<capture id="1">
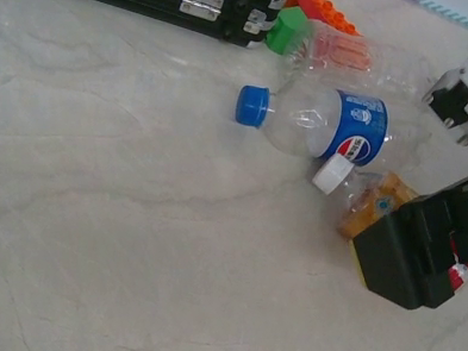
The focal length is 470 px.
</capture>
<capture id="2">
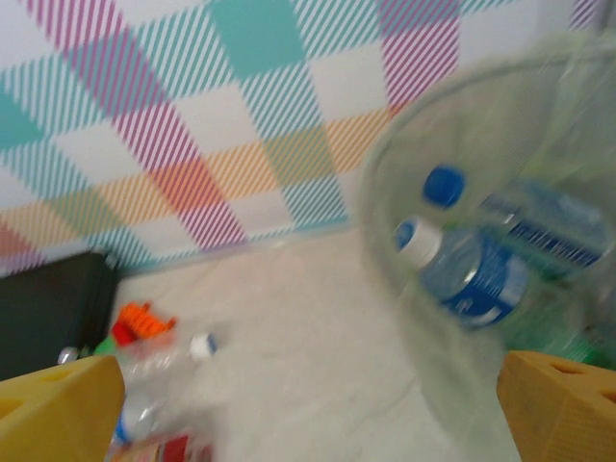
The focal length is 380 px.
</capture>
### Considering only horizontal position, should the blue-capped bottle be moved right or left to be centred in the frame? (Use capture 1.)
Left

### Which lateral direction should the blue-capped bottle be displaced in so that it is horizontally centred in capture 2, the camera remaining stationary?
Left

